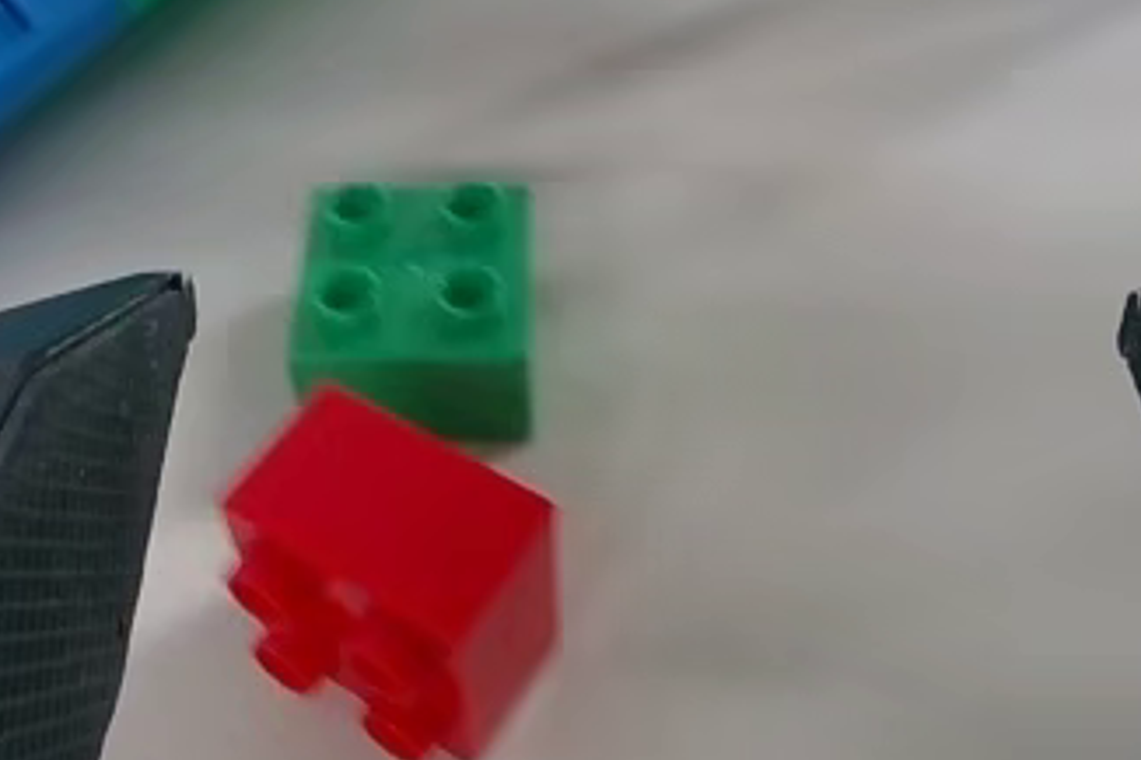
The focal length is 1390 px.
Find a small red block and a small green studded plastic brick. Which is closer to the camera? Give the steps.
Small red block: pixel (397, 562), depth ≈ 14.9 cm
Small green studded plastic brick: pixel (411, 316), depth ≈ 18.9 cm
Compare the depths: 14.9 < 18.9
Answer: small red block
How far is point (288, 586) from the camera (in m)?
0.156
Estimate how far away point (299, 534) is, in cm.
15.1
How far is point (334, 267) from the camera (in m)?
0.191
